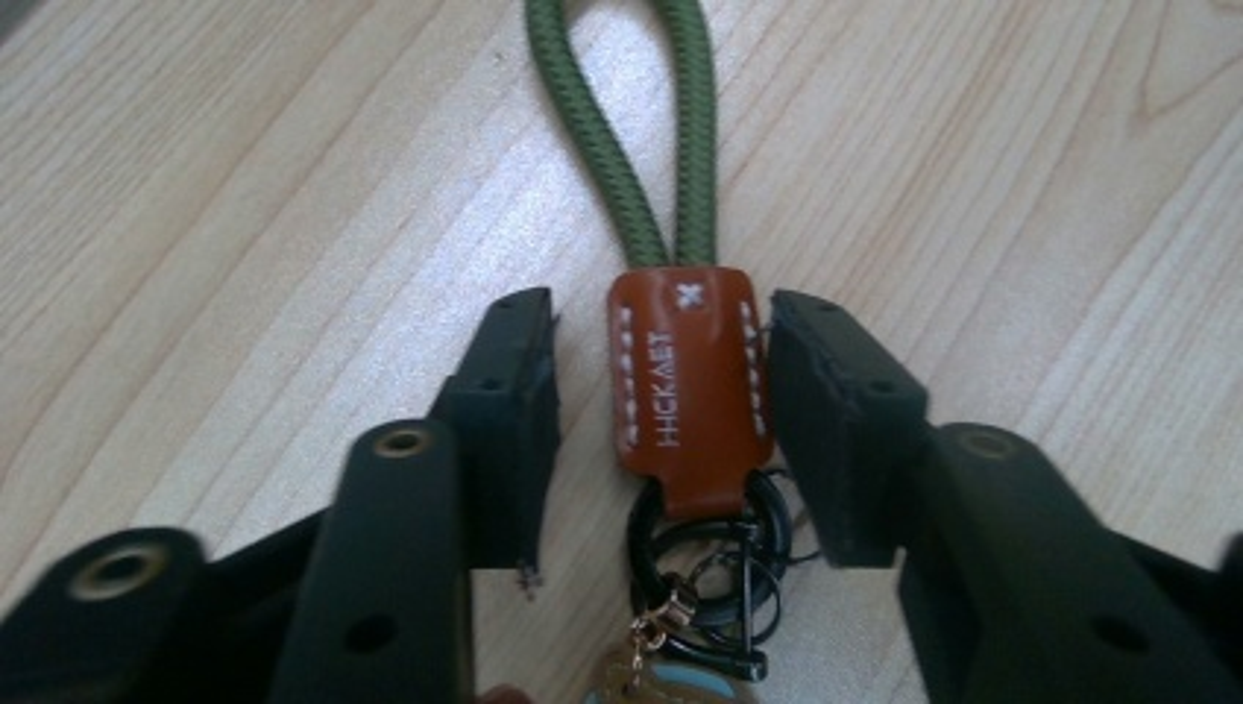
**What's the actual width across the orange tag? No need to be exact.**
1 in

